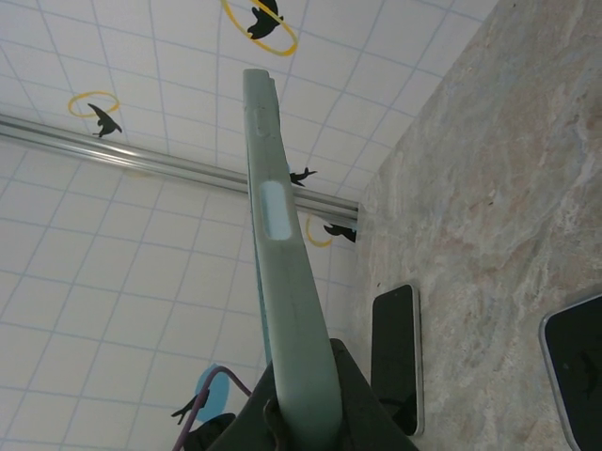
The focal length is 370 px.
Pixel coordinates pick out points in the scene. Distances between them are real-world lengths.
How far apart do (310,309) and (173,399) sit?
56.8 cm

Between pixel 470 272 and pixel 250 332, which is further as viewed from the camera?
pixel 250 332

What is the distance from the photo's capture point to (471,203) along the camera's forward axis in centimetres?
33.4

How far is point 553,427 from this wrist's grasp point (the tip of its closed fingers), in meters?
0.192

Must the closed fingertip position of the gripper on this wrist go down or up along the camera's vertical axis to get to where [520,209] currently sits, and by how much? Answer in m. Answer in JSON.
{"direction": "up", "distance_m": 0.047}

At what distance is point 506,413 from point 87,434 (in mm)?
534

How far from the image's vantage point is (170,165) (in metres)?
0.690

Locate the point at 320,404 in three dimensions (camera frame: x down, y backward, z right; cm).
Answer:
(3.0, -6.3, 0.3)

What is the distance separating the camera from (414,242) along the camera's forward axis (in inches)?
17.01

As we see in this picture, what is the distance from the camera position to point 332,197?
29.28 inches

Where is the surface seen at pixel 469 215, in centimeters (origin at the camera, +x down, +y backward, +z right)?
(-0.9, -33.3, 15.0)

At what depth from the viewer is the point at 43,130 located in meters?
0.655

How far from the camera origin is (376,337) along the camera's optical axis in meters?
0.436

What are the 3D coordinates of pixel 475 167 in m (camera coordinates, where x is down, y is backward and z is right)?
(-0.054, -0.341, 0.159)

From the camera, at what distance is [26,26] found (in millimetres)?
490

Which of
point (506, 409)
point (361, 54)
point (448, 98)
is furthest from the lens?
point (361, 54)

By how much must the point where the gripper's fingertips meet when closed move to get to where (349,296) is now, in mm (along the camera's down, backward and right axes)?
(97, -595, 82)

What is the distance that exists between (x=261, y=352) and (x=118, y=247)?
0.997 feet

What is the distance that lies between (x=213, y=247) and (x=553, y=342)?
0.558m

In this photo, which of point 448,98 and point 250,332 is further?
point 250,332

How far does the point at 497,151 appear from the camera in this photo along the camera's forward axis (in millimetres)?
314

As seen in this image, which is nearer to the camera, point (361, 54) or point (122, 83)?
point (361, 54)

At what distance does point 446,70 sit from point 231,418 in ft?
1.631

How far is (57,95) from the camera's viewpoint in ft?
1.943

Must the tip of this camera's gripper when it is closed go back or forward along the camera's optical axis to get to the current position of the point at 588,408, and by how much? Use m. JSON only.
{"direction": "forward", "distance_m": 0.080}

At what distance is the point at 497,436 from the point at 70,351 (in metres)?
0.567

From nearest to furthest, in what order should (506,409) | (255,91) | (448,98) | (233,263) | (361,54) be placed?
(255,91)
(506,409)
(448,98)
(361,54)
(233,263)
